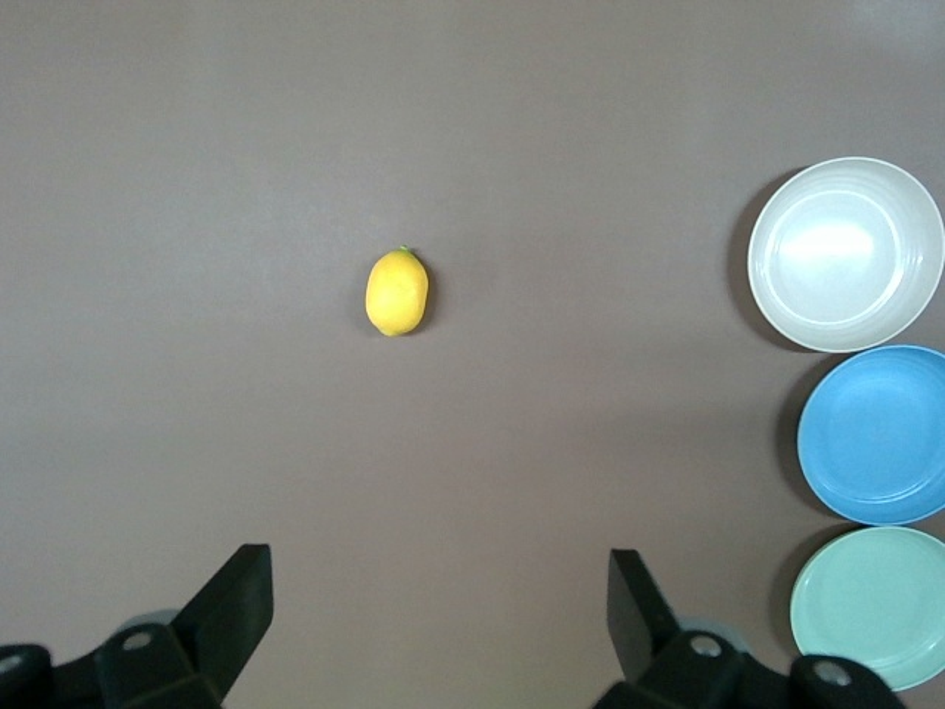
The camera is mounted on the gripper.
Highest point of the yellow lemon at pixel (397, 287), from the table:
6 cm
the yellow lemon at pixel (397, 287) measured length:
9 cm
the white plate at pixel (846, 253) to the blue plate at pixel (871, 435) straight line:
20 cm
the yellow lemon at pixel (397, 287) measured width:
6 cm
